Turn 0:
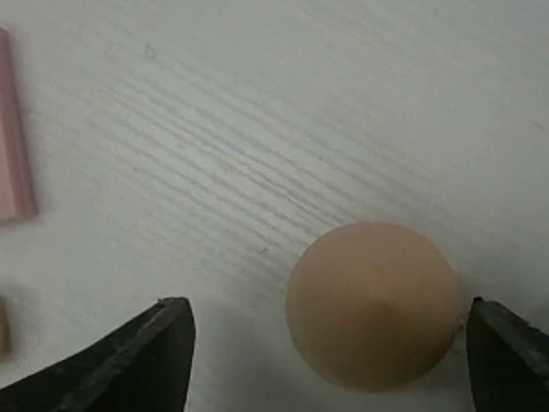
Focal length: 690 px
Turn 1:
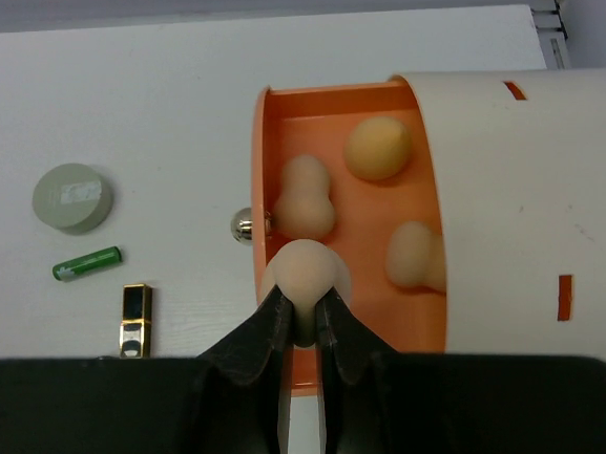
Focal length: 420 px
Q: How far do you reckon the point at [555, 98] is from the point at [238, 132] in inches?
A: Approx. 13.8 inches
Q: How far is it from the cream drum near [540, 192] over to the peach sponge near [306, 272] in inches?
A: Approx. 5.2 inches
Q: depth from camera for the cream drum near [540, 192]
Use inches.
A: Approx. 7.6 inches
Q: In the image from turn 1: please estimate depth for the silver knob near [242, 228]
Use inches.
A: Approx. 9.3 inches
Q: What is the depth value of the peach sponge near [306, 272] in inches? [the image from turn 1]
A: Approx. 5.0 inches
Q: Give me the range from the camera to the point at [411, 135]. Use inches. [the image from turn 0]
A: Approx. 6.8 inches
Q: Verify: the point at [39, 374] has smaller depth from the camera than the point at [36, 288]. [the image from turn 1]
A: Yes
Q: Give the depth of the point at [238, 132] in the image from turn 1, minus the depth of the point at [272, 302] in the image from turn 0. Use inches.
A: 12.6 inches
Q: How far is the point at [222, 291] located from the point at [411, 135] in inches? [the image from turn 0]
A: Approx. 2.5 inches
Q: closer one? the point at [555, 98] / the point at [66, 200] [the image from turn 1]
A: The point at [555, 98]
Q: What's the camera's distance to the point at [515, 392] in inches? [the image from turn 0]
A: Approx. 4.2 inches
